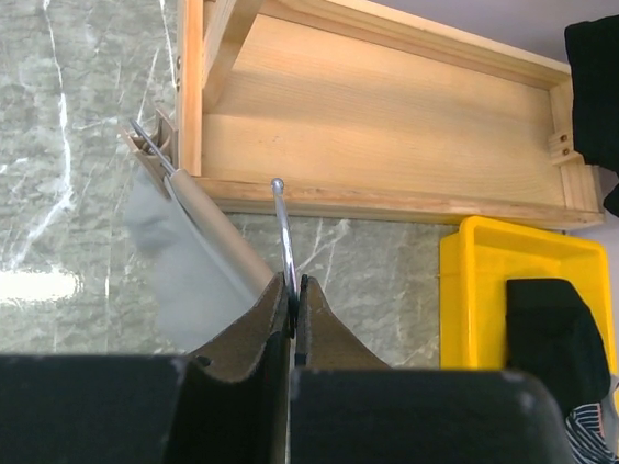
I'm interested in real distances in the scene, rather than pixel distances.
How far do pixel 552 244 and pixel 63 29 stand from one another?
58.0 centimetres

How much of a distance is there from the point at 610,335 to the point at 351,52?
477 millimetres

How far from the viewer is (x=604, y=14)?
55.2 centimetres

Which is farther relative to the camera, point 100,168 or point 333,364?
point 100,168

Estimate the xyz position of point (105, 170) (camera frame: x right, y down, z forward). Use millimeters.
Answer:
(-179, -54, 379)

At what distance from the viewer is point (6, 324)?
330 millimetres

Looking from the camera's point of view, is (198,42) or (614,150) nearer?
(198,42)

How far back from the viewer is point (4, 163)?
348mm

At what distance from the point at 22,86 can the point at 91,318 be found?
0.205 metres

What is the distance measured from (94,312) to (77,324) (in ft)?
0.051

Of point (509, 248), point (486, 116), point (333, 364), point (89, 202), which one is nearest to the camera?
point (333, 364)

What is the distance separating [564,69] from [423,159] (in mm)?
287

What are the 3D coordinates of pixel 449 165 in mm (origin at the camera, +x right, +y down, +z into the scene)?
(178, -85, 543)

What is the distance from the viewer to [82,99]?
0.381 metres

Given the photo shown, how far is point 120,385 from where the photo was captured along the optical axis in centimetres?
3.3

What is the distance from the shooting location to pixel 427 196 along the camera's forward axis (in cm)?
46.2

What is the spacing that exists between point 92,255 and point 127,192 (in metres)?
0.062

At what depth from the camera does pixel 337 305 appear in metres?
0.448

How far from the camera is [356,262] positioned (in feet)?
1.530

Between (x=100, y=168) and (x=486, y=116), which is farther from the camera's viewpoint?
(x=486, y=116)

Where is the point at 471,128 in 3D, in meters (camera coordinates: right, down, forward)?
(0.218, -0.139, 0.572)

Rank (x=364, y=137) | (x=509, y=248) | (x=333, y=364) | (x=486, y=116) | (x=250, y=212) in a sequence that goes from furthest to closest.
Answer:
(x=486, y=116) > (x=509, y=248) > (x=364, y=137) > (x=250, y=212) > (x=333, y=364)

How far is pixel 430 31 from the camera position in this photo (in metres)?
0.511
